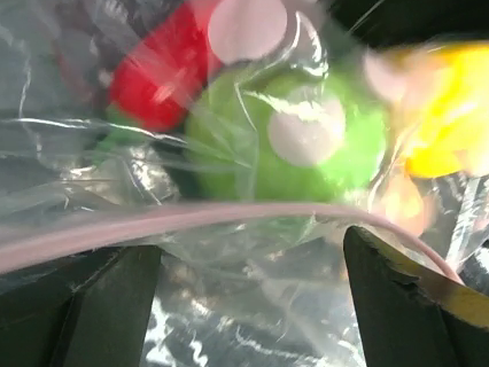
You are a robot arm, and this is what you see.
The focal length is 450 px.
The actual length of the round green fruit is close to 3.2 inches.
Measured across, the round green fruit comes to 2.0 inches.
